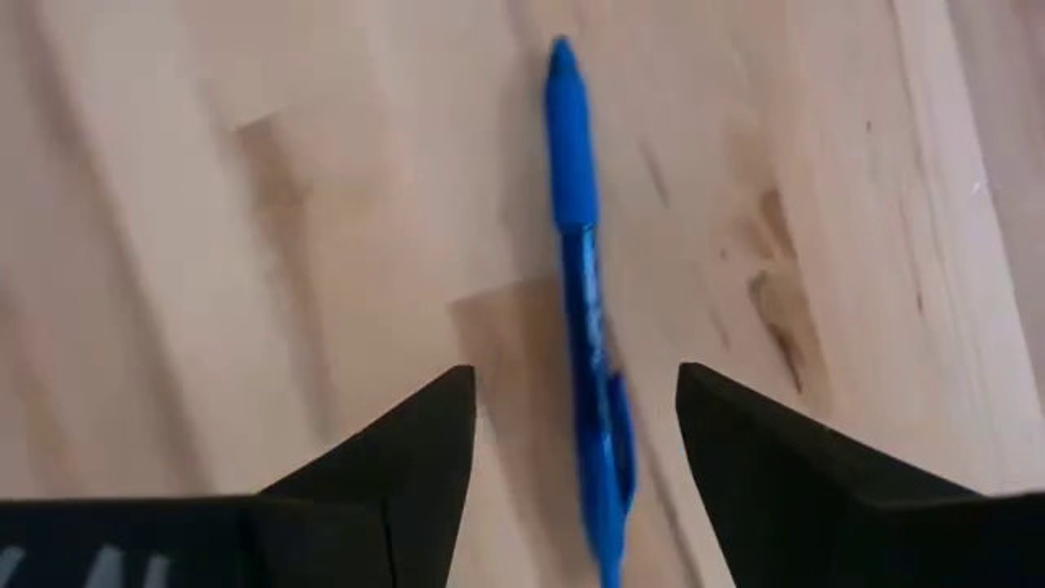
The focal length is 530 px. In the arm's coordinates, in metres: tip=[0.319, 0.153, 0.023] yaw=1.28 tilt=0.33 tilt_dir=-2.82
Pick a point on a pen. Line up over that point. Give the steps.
Pen: at (600, 415)
Going straight down, the gripper lands at: (593, 358)
Error right in the picture: about 0.002 m
Error up in the picture: about -0.015 m
Picture right, in the arm's axes = (cos(yaw), sin(yaw)) = (cos(1.28), sin(1.28)) = (0.287, 0.958)
Picture up, in the arm's axes = (-sin(yaw), cos(yaw)) = (-0.958, 0.287)
Move = error right * picture right + error up * picture up = 0.002 * (0.287, 0.958) + (-0.015) * (-0.958, 0.287) = (0.015, -0.002) m
Goal = tip + move = (0.319, 0.153) + (0.015, -0.002) = (0.334, 0.151) m
Length of the move = sqrt(0.015^2 + (-0.002)^2) = 0.015 m
Lined up before the move (within 0.02 m)? 0.015 < 0.02, so yes
